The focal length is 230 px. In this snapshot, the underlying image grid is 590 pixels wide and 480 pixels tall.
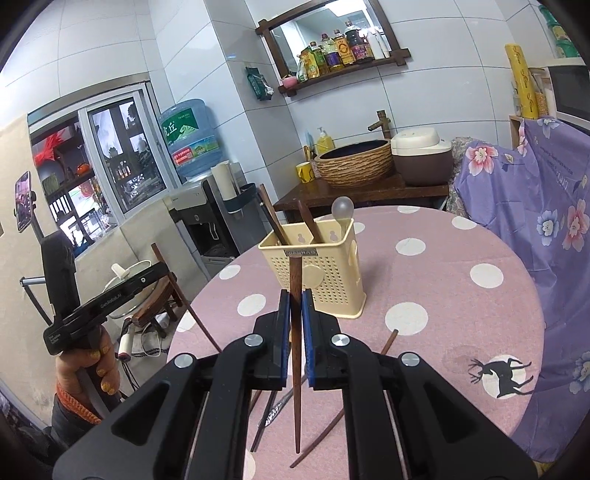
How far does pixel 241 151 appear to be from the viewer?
108.6cm

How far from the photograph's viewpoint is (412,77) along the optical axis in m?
0.820

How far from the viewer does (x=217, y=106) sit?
0.985 metres

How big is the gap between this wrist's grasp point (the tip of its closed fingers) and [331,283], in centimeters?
21.3

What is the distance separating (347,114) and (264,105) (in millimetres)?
458

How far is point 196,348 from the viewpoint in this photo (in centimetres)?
40.1

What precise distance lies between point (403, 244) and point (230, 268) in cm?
48.7

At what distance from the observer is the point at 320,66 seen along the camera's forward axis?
939mm

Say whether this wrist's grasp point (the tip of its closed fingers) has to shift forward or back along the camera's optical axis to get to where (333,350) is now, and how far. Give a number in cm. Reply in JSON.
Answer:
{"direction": "back", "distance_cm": 5.8}

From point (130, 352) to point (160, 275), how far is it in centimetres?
50.0

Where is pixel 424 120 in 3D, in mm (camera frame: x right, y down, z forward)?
(672, -615, 923)

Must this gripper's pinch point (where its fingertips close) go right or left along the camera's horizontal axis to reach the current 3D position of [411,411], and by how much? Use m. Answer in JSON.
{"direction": "right", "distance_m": 0.030}

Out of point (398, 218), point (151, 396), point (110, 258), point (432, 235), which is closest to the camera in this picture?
point (151, 396)

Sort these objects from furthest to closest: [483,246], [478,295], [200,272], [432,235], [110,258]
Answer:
[200,272], [110,258], [432,235], [483,246], [478,295]

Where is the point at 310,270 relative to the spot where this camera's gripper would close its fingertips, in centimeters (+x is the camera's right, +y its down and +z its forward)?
(2.1, 1.1, 20.5)

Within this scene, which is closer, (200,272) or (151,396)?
(151,396)

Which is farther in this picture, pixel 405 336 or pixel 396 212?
pixel 396 212

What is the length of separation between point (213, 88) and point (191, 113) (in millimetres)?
199

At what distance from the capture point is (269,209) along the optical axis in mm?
389

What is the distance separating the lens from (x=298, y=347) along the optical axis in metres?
0.133

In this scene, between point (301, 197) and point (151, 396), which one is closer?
point (151, 396)

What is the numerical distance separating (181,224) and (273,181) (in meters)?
0.579

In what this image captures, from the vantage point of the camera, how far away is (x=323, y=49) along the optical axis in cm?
87.6

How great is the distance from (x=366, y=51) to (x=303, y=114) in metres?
0.557

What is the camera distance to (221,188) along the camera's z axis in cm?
97.4

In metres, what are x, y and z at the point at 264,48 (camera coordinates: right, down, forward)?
(-0.190, -1.185, 1.035)

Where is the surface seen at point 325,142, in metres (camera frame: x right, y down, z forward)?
(0.172, -0.545, 1.201)
